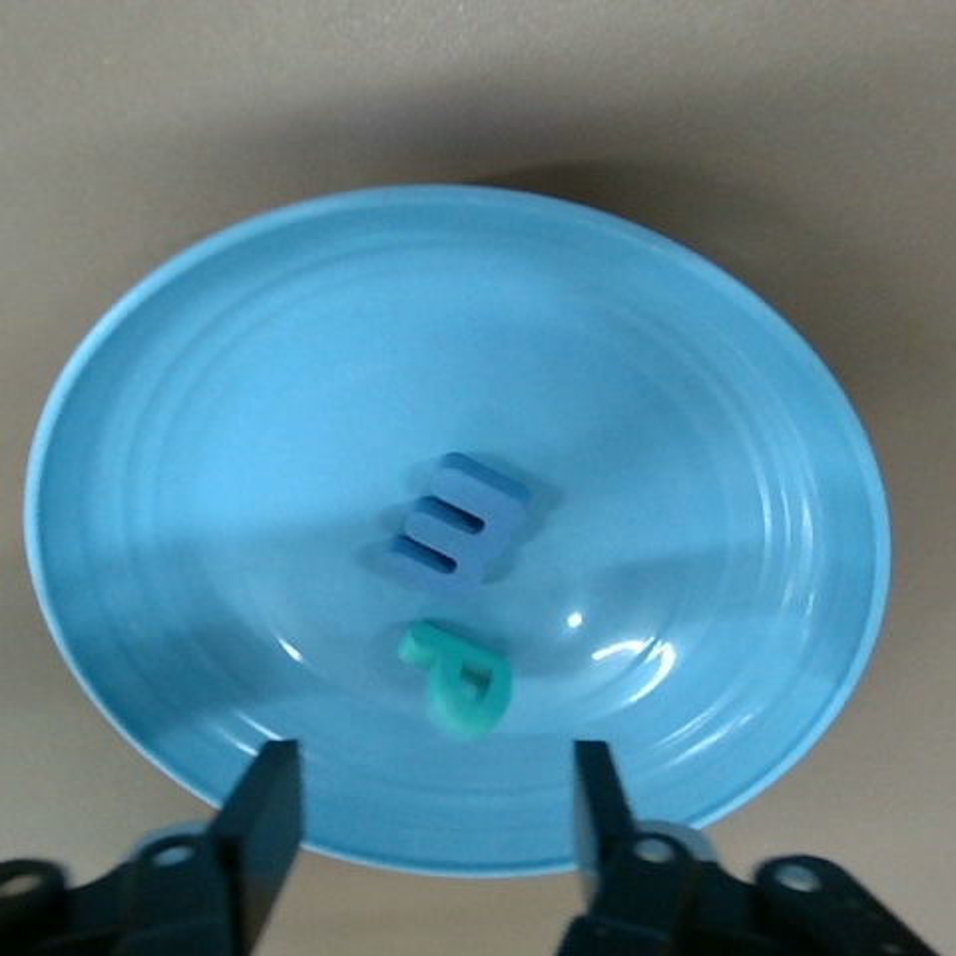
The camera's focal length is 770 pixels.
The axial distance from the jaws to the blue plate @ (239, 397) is 0.7 inches.
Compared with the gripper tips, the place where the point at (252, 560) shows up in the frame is higher.
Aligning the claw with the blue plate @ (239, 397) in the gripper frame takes 1.8 inches to the left and 3.2 inches up.
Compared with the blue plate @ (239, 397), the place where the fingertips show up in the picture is lower.
